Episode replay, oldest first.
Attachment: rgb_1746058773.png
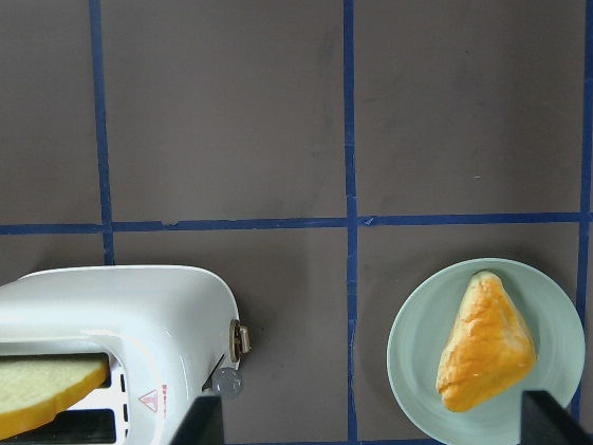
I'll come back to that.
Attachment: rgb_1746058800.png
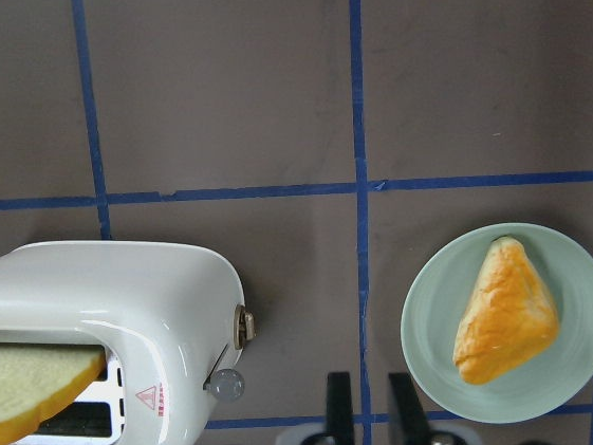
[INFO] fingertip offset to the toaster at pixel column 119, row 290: 16 cm to the left, 0 cm up, 17 cm forward.
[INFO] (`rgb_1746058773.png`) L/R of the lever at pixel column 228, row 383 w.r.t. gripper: Left.
